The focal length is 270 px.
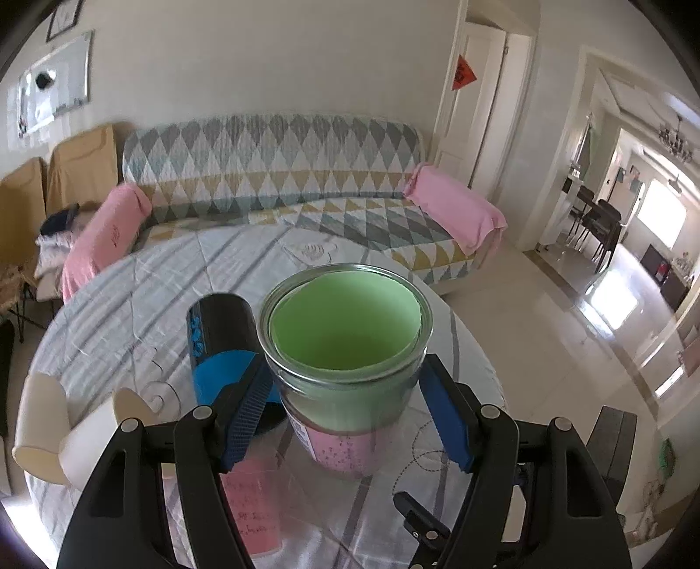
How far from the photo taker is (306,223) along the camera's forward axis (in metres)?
1.11

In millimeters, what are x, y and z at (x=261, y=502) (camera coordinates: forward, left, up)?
(134, 56, -146)

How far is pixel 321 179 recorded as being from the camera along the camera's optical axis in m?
1.24

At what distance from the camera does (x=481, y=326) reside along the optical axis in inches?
52.25

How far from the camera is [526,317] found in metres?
1.45

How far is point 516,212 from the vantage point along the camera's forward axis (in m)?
2.04

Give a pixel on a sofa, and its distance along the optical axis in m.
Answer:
(284, 175), 1.160 m

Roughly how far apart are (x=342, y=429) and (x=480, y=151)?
8.966 feet

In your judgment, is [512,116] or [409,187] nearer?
[409,187]

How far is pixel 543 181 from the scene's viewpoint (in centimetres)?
169.4

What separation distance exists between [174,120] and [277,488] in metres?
1.45

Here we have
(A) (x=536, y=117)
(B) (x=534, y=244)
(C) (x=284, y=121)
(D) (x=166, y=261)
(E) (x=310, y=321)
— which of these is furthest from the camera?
(B) (x=534, y=244)

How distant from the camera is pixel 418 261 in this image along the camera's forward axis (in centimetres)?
103.9

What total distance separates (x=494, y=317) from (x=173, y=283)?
5.170 feet

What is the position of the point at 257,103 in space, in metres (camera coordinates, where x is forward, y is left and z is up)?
(1.056, 0.427, 0.911)

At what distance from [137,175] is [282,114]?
753mm

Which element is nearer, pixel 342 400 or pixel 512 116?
pixel 342 400

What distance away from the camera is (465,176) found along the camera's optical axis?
231.7 centimetres
